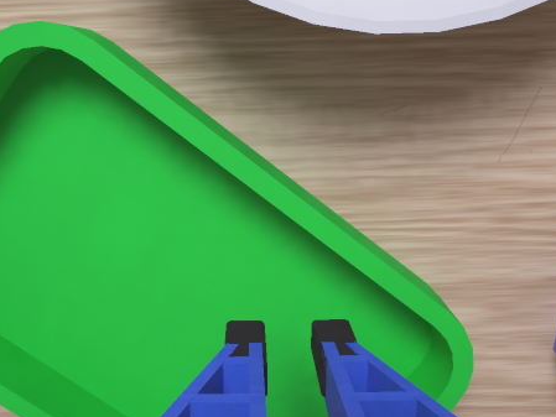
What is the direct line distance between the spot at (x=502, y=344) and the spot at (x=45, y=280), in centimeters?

17.6 cm

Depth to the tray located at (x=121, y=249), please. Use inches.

8.3 in

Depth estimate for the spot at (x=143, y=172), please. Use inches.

8.0 in

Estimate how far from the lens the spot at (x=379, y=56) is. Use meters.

0.200 m

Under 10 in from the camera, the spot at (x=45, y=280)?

yes

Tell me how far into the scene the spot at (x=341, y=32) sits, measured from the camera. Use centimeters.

19.8 cm

